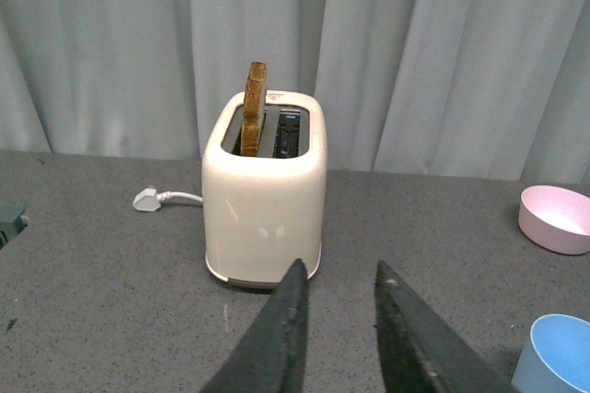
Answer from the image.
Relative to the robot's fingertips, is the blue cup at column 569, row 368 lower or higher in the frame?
lower

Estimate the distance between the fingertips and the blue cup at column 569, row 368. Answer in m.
about 0.381 m

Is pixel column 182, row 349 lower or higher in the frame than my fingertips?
lower

